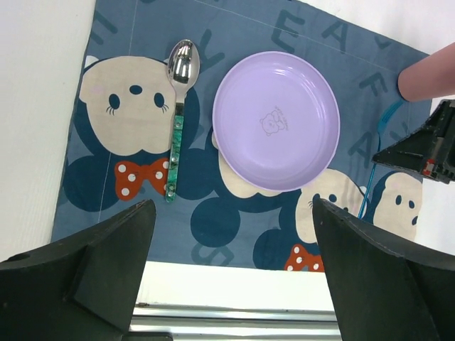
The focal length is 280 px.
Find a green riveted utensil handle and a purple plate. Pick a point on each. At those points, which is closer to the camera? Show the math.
Green riveted utensil handle: at (171, 186), depth: about 36.9 cm
Purple plate: at (277, 115), depth: about 41.6 cm
Comparison: 36.9 < 41.6
Answer: green riveted utensil handle
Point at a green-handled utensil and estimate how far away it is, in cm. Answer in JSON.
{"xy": [183, 64], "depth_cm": 35.9}
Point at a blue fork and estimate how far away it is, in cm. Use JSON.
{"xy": [387, 114], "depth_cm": 48.3}
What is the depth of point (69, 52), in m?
0.337
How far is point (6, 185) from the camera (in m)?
0.319
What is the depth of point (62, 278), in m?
0.071
